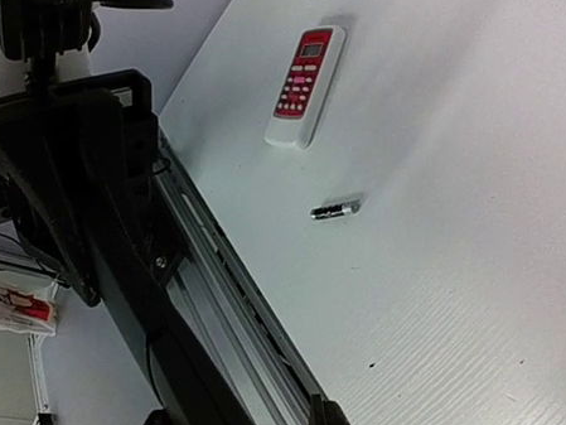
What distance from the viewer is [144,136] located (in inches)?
8.24

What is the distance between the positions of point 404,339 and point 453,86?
0.194 meters

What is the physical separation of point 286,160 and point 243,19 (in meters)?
0.259

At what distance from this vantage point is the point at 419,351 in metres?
0.281

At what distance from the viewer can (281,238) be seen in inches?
15.83

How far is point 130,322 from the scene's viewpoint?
0.344ft

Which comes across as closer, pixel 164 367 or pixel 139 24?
pixel 164 367

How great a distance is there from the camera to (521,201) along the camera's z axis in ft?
0.842

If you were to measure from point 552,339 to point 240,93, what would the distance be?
42.4cm

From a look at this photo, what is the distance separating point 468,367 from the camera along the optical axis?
25.3cm

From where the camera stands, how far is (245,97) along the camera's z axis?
0.505m

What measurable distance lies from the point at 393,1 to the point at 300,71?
0.117 m

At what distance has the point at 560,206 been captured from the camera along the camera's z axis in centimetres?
23.7

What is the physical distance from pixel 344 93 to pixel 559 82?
7.72 inches

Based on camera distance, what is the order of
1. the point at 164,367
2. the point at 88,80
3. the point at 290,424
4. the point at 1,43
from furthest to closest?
the point at 290,424 > the point at 88,80 > the point at 1,43 > the point at 164,367

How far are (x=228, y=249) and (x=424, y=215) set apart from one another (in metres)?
0.221

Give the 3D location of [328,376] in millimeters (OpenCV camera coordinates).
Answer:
(37, 129, 325)

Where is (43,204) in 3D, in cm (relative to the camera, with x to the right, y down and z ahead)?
(-8.1, -0.2, 13.2)

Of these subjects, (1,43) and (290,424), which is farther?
(290,424)

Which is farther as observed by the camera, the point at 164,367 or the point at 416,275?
the point at 416,275

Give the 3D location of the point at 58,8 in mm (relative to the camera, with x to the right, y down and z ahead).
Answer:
(-80, -75, 131)

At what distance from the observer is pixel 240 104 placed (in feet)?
1.665

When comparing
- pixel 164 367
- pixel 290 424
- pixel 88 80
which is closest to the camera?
pixel 164 367
